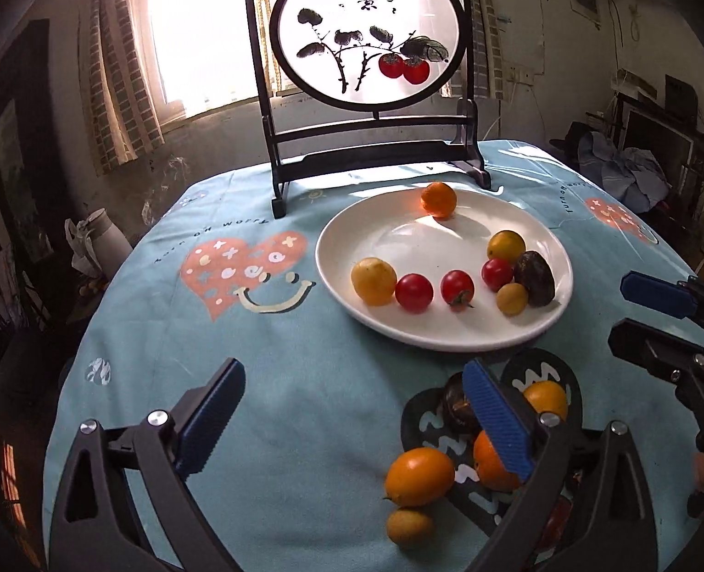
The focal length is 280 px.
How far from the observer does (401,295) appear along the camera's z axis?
222 mm

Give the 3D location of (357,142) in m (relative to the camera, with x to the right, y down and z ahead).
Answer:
(0.022, -0.549, 0.985)

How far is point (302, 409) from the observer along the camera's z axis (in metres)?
0.179

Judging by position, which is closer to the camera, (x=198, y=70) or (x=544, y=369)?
(x=544, y=369)

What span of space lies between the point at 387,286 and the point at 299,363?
0.091m

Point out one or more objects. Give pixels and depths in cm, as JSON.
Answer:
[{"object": "oval orange fruit", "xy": [420, 476], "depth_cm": 11.9}]

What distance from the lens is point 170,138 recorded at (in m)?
0.819

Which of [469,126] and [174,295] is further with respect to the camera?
[469,126]

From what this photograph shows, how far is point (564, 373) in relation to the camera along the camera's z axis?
169 mm

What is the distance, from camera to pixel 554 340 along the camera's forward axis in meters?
0.193

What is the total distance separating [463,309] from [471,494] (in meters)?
0.148

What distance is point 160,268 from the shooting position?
301 millimetres

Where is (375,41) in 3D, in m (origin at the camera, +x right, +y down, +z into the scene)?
(0.034, -0.367, 0.303)

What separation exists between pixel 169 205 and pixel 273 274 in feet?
2.789

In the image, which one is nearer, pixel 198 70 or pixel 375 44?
pixel 375 44

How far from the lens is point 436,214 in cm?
33.0

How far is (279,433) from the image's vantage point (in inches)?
6.56

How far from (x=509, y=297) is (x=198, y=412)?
22.1 cm
